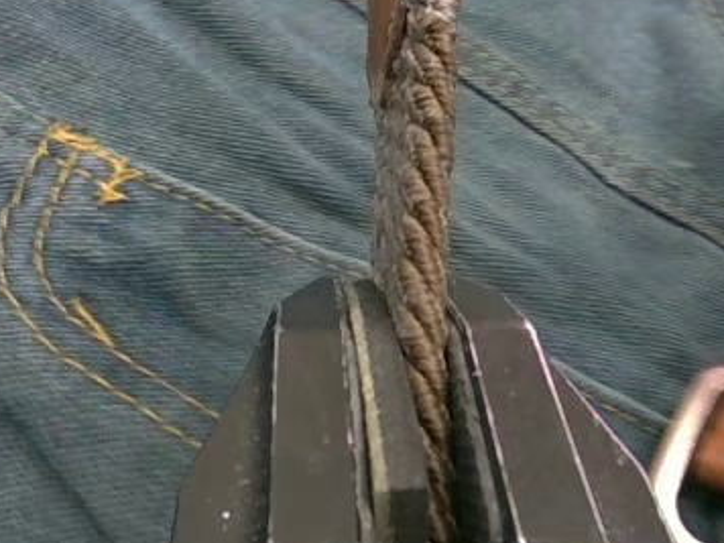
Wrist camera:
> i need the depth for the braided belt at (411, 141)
7.4 cm
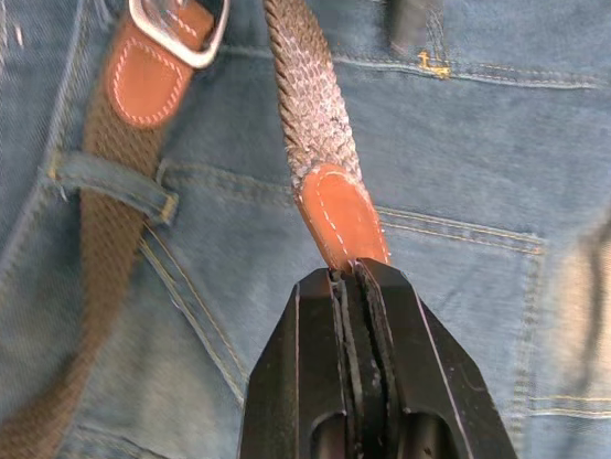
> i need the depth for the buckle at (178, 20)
18.1 cm
